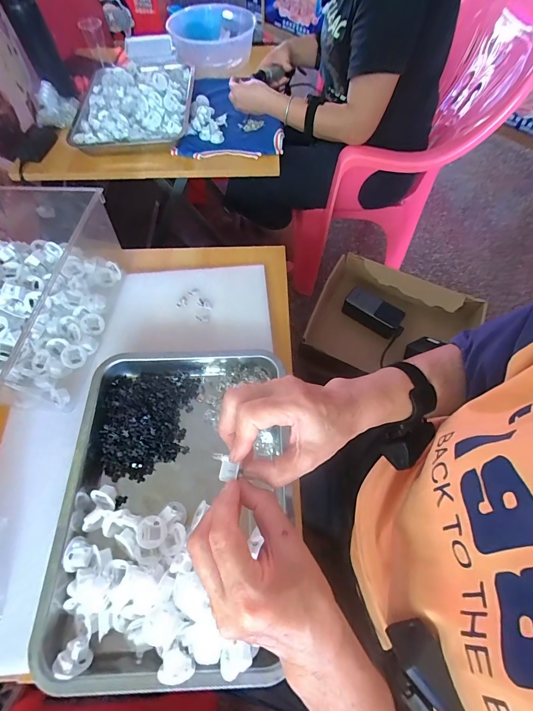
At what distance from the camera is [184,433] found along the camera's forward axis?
0.48 meters

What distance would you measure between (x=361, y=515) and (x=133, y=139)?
2.886 ft

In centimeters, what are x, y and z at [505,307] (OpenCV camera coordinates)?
(86.8, -17.5, 121.0)

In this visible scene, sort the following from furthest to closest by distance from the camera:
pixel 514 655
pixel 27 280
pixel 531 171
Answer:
pixel 531 171
pixel 27 280
pixel 514 655

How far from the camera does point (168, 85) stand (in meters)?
0.80

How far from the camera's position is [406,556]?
0.32 metres

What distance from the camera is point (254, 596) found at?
199 millimetres

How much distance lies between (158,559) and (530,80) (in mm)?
1190

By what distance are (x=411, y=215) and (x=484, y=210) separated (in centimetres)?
65.1

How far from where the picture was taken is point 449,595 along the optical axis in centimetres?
25.1

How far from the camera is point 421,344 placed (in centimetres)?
73.0

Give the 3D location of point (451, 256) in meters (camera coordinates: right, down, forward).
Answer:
(0.728, -0.390, 1.308)

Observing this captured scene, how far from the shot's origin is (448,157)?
0.81m

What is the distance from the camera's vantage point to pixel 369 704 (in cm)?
22.4

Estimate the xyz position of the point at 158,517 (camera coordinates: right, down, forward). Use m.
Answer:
(-0.133, 0.199, 0.408)

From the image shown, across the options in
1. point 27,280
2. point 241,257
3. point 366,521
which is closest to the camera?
point 366,521

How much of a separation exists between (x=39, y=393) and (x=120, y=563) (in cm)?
27.4

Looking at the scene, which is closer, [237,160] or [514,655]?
[514,655]

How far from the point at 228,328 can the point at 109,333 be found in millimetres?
197

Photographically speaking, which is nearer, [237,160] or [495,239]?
[237,160]

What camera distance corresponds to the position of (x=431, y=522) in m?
0.29

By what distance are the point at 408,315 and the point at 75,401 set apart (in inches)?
28.43

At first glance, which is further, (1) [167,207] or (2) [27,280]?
(1) [167,207]
